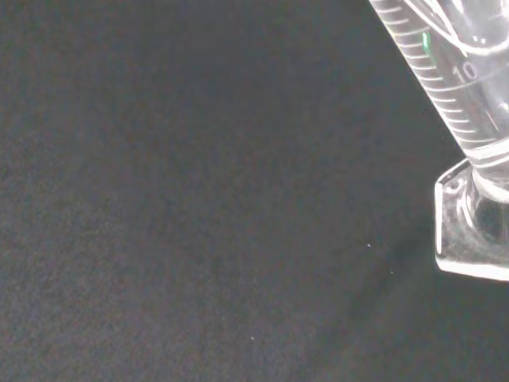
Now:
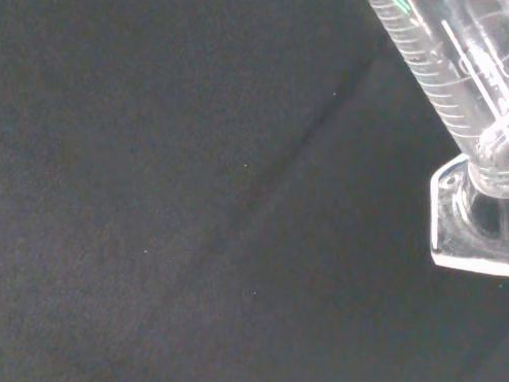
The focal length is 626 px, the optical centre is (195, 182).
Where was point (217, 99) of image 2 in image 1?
[333, 170]
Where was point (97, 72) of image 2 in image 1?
[202, 139]
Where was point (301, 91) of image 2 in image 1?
[433, 163]
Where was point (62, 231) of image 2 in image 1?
[162, 307]
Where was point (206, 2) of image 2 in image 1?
[319, 67]
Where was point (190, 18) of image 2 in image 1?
[302, 83]
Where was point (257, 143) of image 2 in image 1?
[381, 221]
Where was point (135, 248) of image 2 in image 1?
[240, 333]
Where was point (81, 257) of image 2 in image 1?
[182, 339]
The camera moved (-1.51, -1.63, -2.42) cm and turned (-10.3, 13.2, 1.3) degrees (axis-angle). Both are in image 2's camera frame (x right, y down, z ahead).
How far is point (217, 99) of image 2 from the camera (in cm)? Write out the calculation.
Same point in image 1: (333, 170)
Lens distortion: small
Corrected for the turn = (333, 170) rotated by (10.3, -13.2, -1.3) degrees = (186, 55)
Shift in y = 55 - 99 = -44 px
Pixels from centre = 55 - 182 = -127 px
Depth = (focal length × move down - pixels from centre × move ahead) / shift = (626 × (-1.63) - (-127) × (-2.42)) / (-44) = (-1020.38 - 307.34) / (-44) = -1327.72 / (-44) = 30.2 cm
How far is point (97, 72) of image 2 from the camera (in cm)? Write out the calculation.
Same point in image 1: (202, 139)
Lens distortion: small
Corrected for the turn = (202, 139) rotated by (10.3, -13.2, -1.3) degrees = (51, 22)
Shift in y = 22 - 72 = -50 px
Pixels from centre = 22 - 182 = -160 px
Depth = (focal length × move down - pixels from centre × move ahead) / shift = (626 × (-1.63) - (-160) × (-2.42)) / (-50) = (-1020.38 - 387.2) / (-50) = -1407.58 / (-50) = 28.2 cm
